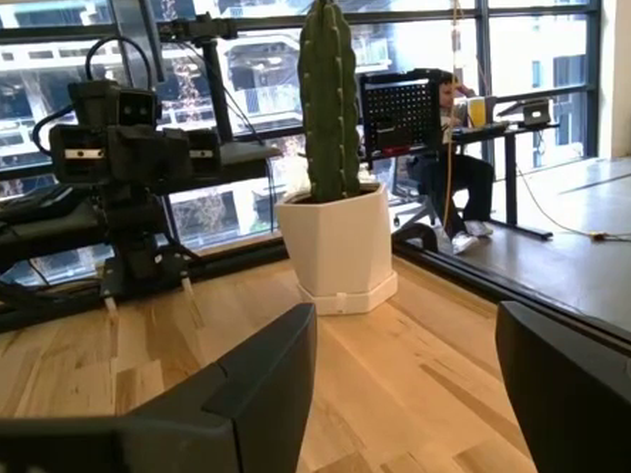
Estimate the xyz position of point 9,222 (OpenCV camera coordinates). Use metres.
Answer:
(-0.626, -0.029, 1.017)

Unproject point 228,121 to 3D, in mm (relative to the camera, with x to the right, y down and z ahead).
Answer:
(-286, -384, 1592)

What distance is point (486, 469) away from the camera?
0.305m

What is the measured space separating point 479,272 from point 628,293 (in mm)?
2256

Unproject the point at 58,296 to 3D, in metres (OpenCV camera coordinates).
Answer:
(-0.369, 0.087, 0.708)

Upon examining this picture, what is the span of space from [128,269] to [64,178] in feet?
0.714

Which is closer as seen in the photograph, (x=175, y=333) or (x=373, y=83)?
(x=175, y=333)

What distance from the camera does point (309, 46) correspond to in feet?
1.726

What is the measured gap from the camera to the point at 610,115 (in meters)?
5.116

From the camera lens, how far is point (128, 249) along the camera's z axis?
0.710 m

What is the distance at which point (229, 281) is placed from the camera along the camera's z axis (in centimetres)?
73.6

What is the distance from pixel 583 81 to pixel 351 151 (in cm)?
573.6

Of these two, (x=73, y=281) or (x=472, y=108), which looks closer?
(x=73, y=281)

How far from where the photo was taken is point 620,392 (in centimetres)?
5.9

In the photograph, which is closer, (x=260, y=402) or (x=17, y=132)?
(x=260, y=402)

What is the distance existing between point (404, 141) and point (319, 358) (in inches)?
89.81

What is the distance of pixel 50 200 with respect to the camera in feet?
3.590

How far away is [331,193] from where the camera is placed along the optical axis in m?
0.563

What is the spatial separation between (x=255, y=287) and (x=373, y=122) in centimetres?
199.5

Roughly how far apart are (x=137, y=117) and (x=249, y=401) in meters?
0.608

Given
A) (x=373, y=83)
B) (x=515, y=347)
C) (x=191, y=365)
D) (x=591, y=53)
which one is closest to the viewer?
(x=515, y=347)

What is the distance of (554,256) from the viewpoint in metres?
2.928

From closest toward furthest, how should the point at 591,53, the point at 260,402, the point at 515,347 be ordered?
1. the point at 260,402
2. the point at 515,347
3. the point at 591,53
